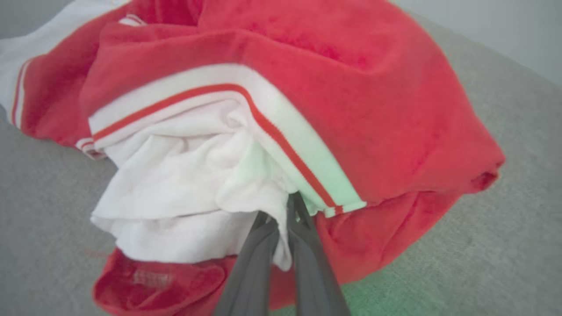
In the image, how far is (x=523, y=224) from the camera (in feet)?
0.406

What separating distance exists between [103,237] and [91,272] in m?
0.018

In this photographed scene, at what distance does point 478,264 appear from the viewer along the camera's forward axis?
0.112m

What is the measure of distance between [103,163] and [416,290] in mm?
196

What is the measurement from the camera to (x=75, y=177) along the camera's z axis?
0.447 feet

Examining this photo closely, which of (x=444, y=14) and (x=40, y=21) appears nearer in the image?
(x=40, y=21)

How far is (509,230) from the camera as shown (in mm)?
121

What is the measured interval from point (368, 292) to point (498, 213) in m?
0.097

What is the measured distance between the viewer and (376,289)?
4.18 inches

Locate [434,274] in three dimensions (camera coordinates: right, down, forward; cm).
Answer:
(7.9, 6.0, 11.0)

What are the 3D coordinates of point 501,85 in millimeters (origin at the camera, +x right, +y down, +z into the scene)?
(207, -67, 196)

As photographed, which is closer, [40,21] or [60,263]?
[60,263]

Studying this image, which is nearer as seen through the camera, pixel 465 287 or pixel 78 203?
pixel 465 287

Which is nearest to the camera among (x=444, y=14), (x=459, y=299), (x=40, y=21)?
(x=459, y=299)

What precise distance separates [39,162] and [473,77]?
356 mm

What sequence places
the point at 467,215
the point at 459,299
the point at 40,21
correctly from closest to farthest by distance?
the point at 459,299, the point at 467,215, the point at 40,21

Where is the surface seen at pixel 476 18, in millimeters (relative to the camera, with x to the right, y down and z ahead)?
(301, -212, 318)

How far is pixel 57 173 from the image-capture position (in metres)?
0.138

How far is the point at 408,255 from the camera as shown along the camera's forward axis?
11.3cm

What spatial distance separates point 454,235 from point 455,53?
7.72 inches

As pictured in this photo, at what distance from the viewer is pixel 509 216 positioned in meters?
0.125

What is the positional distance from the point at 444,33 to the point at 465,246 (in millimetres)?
237

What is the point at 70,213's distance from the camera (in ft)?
0.416
